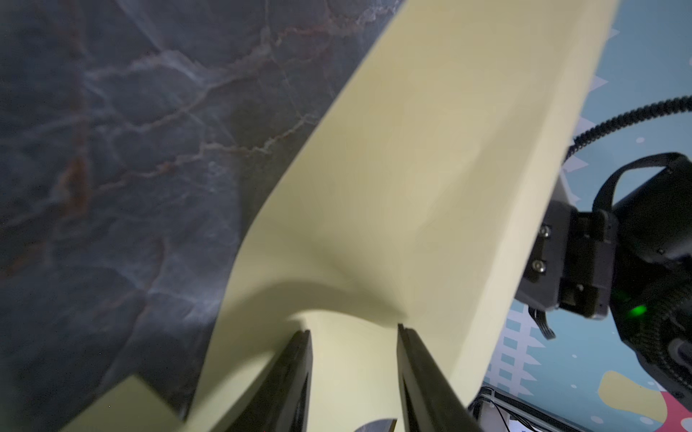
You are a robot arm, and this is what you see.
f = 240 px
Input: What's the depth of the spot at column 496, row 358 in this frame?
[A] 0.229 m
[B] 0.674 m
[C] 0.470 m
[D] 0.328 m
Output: B
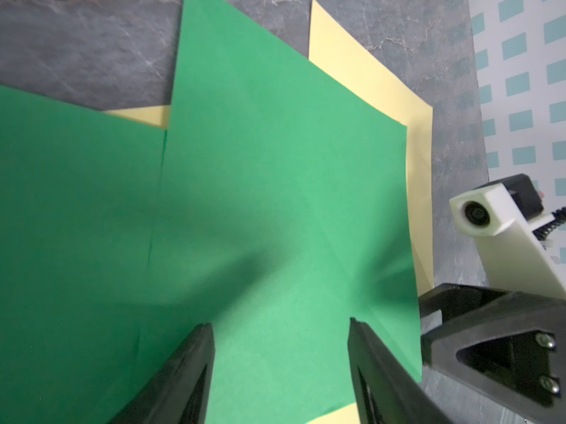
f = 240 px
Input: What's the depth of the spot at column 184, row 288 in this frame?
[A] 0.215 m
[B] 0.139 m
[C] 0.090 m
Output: C
